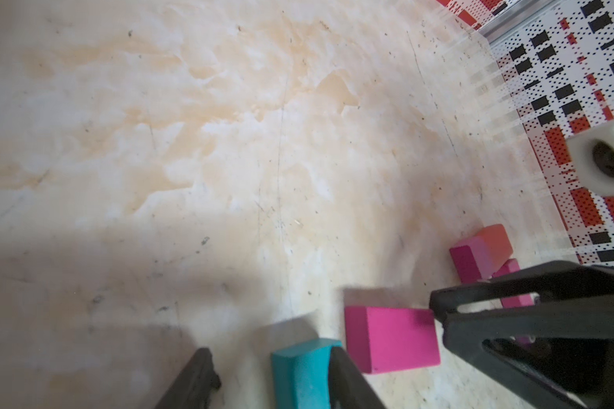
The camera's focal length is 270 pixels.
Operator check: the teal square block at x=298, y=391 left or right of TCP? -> To center on the teal square block at x=298, y=391, the arm must translate right.
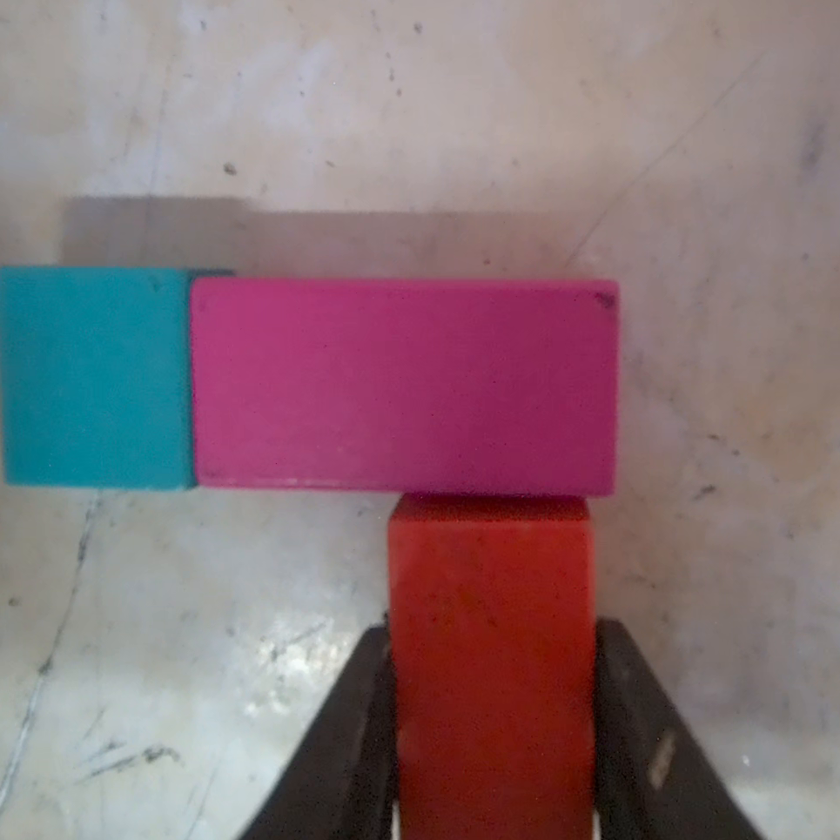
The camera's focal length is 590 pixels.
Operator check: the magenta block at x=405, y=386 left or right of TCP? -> To center on the magenta block at x=405, y=386, the arm must translate left.
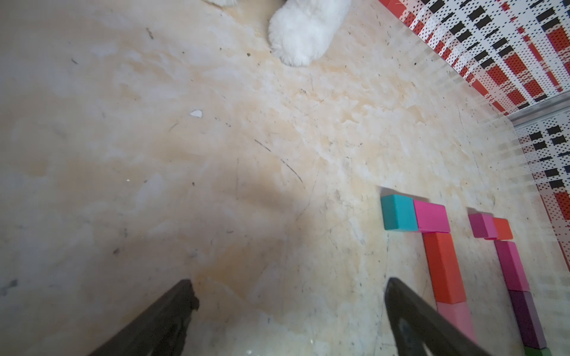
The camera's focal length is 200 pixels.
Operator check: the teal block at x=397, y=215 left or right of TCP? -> To center on the teal block at x=397, y=215, the arm must translate right.
